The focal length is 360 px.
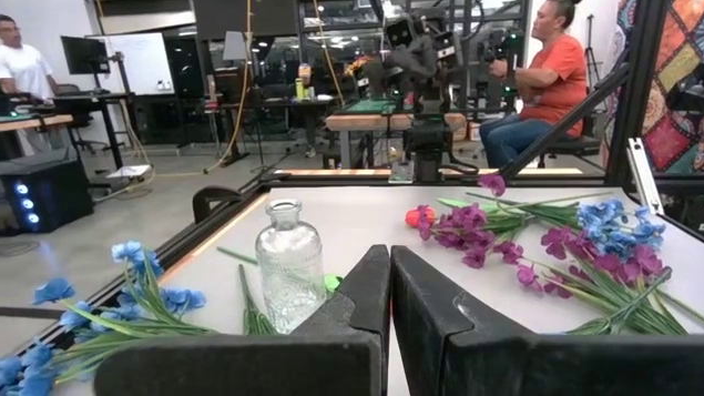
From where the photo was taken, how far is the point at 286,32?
4.404m

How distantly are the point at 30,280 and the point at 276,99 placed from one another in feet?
9.730

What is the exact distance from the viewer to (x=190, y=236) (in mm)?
566

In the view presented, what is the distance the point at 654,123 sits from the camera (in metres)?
2.818

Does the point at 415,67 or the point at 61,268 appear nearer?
the point at 415,67

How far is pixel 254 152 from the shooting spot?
488.4 cm

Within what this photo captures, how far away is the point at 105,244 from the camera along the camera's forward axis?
8.568 ft

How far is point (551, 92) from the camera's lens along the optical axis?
2.076 metres

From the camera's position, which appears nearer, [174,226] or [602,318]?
[602,318]

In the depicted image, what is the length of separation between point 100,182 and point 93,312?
12.503 ft

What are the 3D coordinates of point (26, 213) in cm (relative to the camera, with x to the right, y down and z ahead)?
(-249.7, 11.9, 274.1)

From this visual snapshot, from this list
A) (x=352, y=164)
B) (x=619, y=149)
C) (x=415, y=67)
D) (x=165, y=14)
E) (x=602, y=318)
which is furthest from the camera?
(x=165, y=14)

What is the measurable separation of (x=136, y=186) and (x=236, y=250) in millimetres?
4027

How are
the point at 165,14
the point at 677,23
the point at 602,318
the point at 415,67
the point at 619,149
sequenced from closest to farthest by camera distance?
the point at 602,318 < the point at 415,67 < the point at 619,149 < the point at 677,23 < the point at 165,14

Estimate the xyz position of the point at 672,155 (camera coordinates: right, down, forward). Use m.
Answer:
(2.445, -0.322, 2.693)

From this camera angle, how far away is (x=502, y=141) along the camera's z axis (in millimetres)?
2154

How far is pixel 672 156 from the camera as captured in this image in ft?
8.841

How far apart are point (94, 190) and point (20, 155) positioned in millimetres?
674

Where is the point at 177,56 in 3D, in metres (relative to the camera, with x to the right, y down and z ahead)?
(-2.235, -1.821, 4.608)

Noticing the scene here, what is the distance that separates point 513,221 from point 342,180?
40.1 cm

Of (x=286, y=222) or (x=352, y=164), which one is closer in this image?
(x=286, y=222)

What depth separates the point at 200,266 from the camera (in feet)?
1.639

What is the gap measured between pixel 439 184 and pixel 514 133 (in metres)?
1.616
